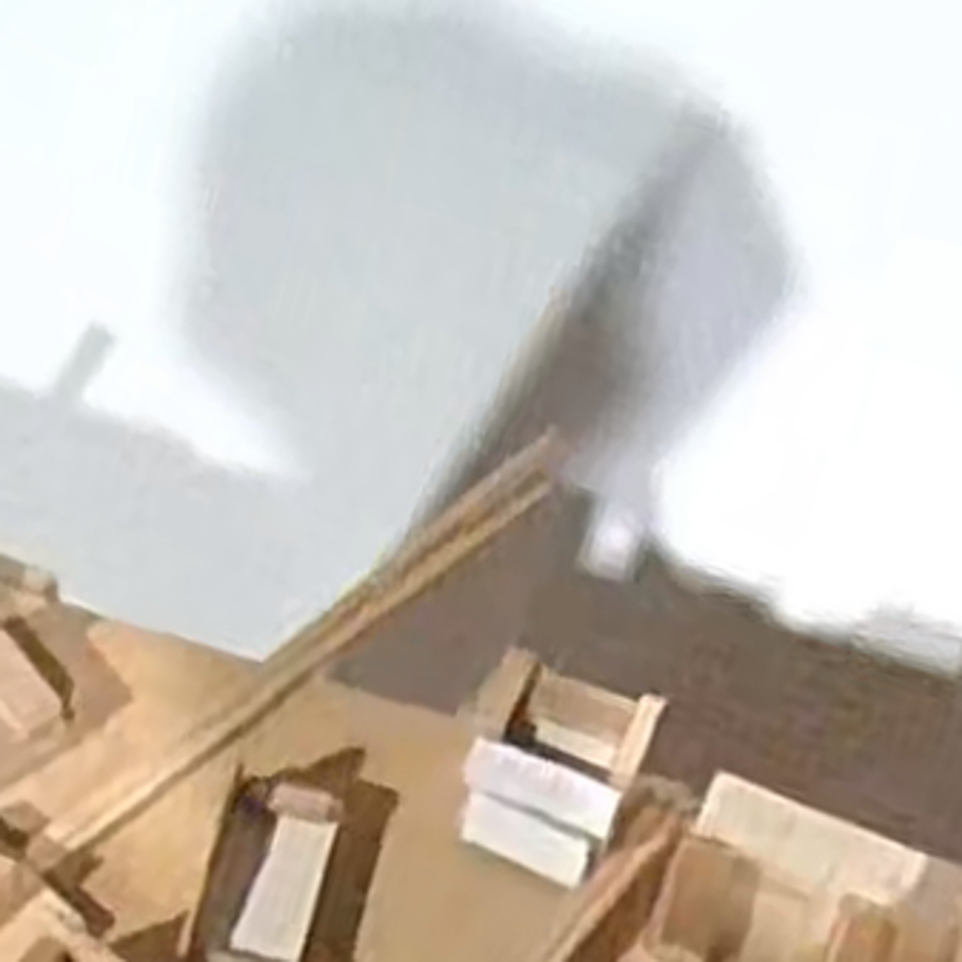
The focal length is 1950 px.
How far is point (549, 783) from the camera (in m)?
0.68
